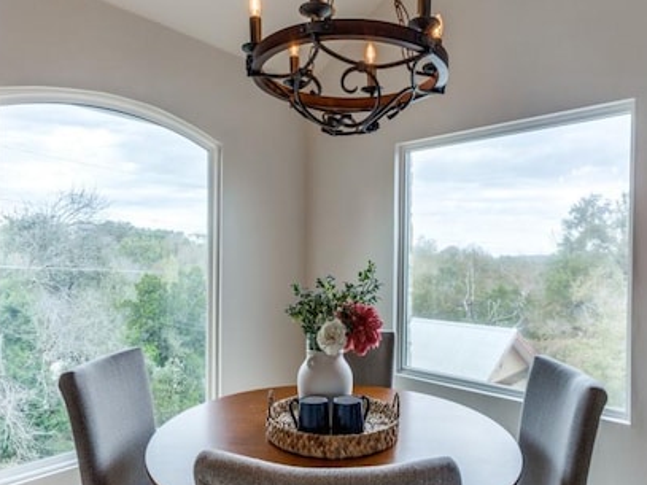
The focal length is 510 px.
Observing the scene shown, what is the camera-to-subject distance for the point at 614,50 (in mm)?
2298

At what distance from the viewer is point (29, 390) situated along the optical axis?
2.52 m

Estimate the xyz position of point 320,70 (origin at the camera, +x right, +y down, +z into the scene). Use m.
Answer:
(-0.02, -1.21, 3.64)

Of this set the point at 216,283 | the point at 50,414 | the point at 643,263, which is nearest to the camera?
the point at 643,263

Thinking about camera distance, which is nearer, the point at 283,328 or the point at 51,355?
the point at 51,355

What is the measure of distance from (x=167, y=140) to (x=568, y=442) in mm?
2619

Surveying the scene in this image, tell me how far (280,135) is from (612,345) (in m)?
2.43

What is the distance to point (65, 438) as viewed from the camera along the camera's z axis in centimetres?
263

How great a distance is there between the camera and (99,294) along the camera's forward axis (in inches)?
109

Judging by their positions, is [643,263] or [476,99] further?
[476,99]

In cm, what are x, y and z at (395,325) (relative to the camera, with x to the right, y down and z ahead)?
(46, 53, 317)

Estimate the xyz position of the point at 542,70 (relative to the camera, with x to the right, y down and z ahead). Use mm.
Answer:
(1101, -855, 2539)

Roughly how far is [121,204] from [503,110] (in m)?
2.15

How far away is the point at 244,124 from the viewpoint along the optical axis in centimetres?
339

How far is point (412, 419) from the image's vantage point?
1728 mm

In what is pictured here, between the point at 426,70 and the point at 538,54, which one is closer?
the point at 426,70

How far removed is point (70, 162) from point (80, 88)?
15.0 inches

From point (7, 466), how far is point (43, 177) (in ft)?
4.63

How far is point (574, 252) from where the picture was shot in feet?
8.12

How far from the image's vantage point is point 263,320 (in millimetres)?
3461

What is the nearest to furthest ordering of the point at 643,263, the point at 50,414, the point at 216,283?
the point at 643,263 → the point at 50,414 → the point at 216,283

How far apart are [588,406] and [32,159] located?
261 cm

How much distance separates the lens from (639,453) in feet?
7.10
